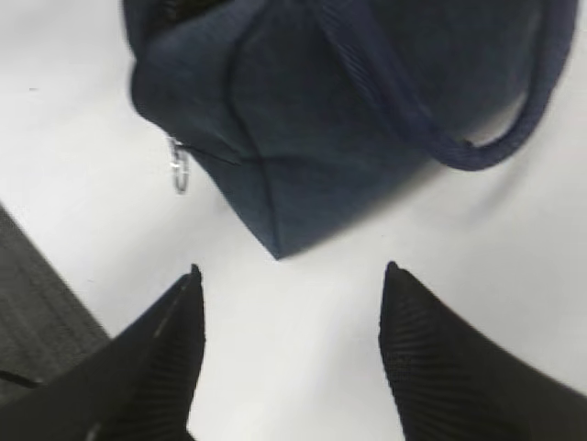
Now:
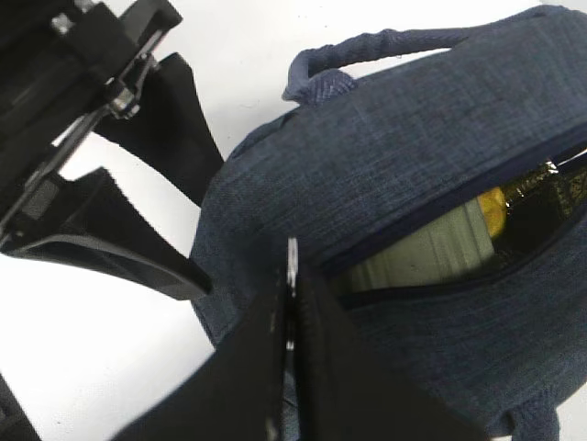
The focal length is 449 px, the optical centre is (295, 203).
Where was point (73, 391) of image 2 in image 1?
[91, 254]
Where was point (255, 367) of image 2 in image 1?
on the gripper
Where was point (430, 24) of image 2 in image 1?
out of view
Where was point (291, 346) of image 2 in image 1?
on the gripper
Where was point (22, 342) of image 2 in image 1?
[43, 226]
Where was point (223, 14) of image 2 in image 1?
out of view
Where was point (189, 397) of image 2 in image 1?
on the gripper
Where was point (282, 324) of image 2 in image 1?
on the gripper
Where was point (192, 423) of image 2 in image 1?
on the gripper
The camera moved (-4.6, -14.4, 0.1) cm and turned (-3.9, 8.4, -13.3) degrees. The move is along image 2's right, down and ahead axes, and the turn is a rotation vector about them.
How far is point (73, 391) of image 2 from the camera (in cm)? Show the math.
Match in image 1: (91, 254)
Lens distortion: small
With the camera's turn undone = (91, 254) rotated by (3.9, -8.4, 13.3) degrees = (3, 166)
Shift in y = 166 - 391 = -225 px
Pixels from centre = 166 - 203 = -37 px
Depth = (focal length * move down - pixels from centre * move ahead) / shift = (449 * (-14.4) - (-37) * 0.1) / (-225) = (-6465.6 - (-3.7)) / (-225) = -6461.9 / (-225) = 28.7 cm
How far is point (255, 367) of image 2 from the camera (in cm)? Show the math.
Match in image 1: it moves with the camera, so can't triangulate
Depth by eye: about 7.5 cm
